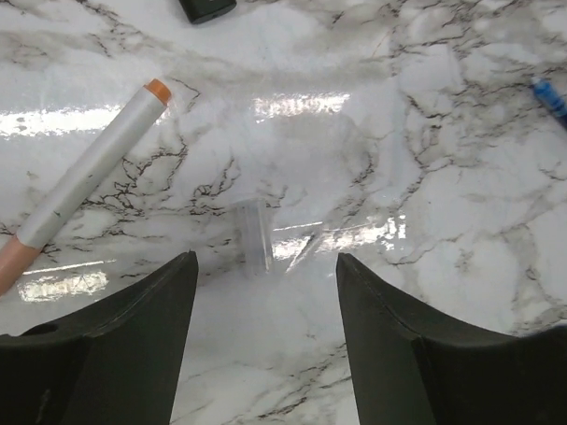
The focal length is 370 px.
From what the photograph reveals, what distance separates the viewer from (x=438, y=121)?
0.217 metres

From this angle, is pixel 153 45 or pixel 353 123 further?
pixel 353 123

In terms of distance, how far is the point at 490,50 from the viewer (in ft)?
0.722

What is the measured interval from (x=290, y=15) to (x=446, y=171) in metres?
0.128

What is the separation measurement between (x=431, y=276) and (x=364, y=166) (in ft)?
0.281

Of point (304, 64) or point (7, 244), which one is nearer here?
point (7, 244)

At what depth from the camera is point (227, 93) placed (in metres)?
0.181

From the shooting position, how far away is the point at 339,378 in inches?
8.80

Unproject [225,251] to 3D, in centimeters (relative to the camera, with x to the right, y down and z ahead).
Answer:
(-3.0, 2.1, 19.2)

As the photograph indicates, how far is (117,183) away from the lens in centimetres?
17.3

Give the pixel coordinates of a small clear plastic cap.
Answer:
(254, 234)

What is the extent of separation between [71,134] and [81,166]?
0.053ft

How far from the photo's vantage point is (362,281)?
110 millimetres

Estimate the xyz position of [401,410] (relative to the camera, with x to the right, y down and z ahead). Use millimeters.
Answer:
(24, 40, 73)

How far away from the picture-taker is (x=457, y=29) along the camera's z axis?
0.695 ft

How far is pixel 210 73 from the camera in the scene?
7.00 inches

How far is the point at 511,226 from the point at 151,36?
0.803ft
